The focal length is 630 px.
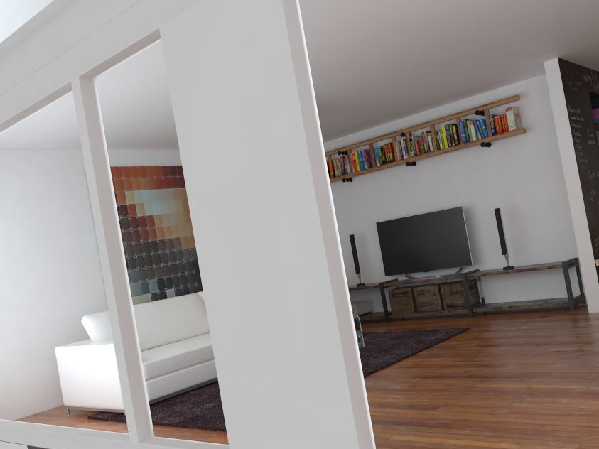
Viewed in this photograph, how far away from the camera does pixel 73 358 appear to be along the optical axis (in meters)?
5.39

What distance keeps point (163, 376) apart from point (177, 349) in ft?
1.01

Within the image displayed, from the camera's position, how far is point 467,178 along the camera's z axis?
7.43 m

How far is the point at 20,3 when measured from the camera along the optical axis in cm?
641

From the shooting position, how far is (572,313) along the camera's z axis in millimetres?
6233

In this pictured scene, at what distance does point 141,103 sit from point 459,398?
11.2 ft

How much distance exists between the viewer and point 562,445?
2825 millimetres

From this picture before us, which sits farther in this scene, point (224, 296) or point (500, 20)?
point (500, 20)

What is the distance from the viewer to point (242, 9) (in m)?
2.71

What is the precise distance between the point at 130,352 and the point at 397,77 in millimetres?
3621

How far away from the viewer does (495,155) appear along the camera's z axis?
23.6 ft

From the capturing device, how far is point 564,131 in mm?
6148

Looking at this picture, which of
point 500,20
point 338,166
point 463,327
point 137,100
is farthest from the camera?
point 338,166

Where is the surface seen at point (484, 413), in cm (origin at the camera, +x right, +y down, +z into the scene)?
(104, 106, 351)

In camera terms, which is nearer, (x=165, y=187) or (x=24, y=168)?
(x=24, y=168)

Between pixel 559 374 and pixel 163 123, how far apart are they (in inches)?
163

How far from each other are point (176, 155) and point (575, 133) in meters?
4.40

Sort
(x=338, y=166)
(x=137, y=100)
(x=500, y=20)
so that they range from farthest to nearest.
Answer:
(x=338, y=166) → (x=137, y=100) → (x=500, y=20)

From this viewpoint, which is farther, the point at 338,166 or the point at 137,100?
the point at 338,166

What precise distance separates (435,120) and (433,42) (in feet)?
8.57

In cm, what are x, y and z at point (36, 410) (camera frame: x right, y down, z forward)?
(-245, 174, 587)

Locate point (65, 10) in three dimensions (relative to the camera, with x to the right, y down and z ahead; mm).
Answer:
(-1403, -1282, 3815)

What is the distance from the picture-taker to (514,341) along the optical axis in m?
5.36
